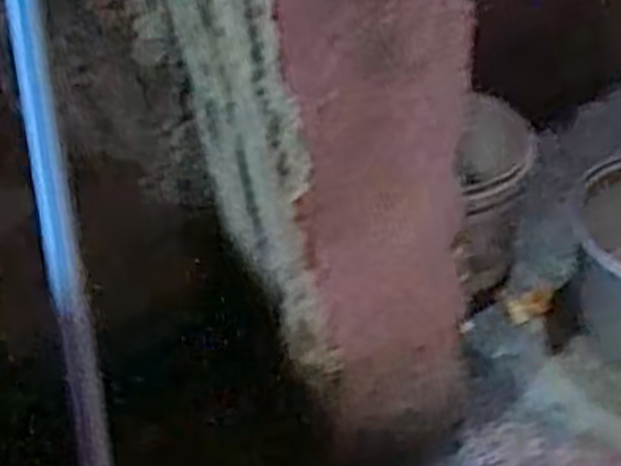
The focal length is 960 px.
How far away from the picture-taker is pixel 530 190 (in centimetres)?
106.3

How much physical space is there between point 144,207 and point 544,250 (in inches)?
19.16

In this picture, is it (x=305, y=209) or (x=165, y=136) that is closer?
(x=305, y=209)

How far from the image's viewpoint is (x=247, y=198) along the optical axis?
31.85 inches

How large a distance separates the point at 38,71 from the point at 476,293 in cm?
58.9

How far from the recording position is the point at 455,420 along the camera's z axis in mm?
911

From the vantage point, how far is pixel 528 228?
3.667 feet

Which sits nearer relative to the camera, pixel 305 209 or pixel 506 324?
pixel 305 209

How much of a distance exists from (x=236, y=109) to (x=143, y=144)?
21.6 cm

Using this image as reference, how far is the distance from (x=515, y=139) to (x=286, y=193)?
362 millimetres

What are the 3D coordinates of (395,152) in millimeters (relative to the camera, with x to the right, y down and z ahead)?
(65, -61, 728)

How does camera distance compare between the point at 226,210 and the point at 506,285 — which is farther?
the point at 506,285

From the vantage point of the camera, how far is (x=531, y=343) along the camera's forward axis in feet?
3.371

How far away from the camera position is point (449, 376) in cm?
88.8

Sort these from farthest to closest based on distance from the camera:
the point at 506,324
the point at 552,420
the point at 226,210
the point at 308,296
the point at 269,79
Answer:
the point at 506,324 → the point at 552,420 → the point at 226,210 → the point at 308,296 → the point at 269,79

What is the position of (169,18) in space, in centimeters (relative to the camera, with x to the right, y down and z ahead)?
(-11.2, -17.1, 78.3)

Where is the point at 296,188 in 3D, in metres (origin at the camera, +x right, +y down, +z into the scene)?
(-0.009, -0.029, 0.643)

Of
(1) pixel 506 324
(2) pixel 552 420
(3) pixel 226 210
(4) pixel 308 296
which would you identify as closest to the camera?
(4) pixel 308 296

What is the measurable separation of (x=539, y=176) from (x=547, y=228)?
0.095 m

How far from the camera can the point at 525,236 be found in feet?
3.702

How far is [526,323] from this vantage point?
1058 millimetres

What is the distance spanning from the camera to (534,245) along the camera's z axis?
114.0 centimetres

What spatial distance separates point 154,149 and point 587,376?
505 millimetres
